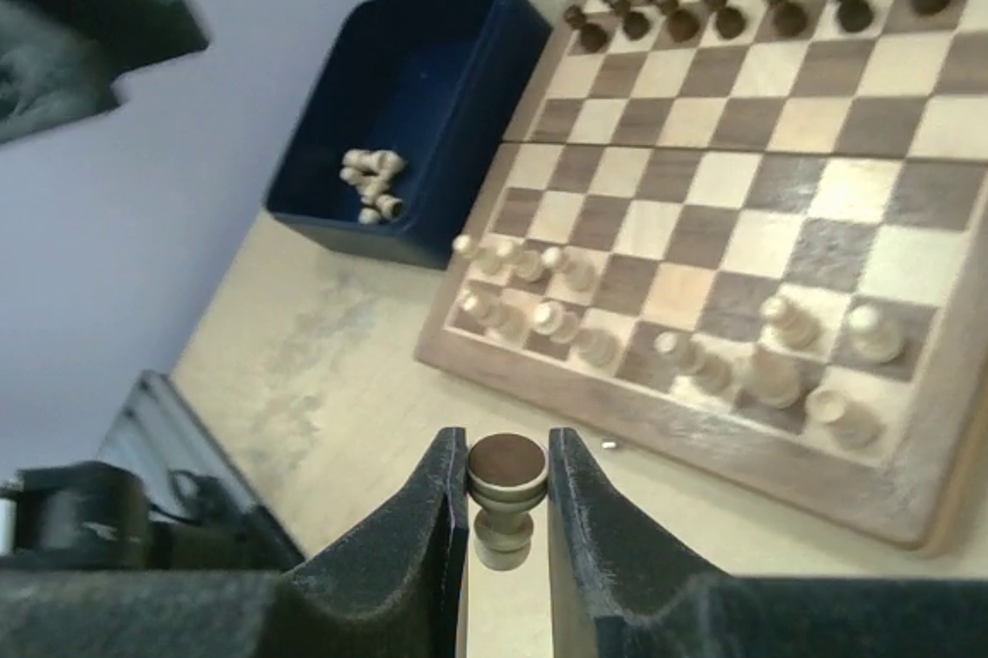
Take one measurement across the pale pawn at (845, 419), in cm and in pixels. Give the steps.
Actual size ≈ 2.7 cm
Edge pixels: (813, 393), (872, 442)
Size in pixels = √((872 - 813)² + (442 - 393)²) = 77 px
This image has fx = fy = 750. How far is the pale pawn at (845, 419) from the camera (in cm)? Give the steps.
Distance = focal length · actual size / size in pixels = 750 · 2.7 / 77 = 26.3 cm
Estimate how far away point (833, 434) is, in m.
0.28
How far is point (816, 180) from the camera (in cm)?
31.3
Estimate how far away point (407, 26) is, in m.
0.56
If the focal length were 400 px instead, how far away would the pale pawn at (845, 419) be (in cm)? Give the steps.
Distance = focal length · actual size / size in pixels = 400 · 2.7 / 77 = 14.0 cm
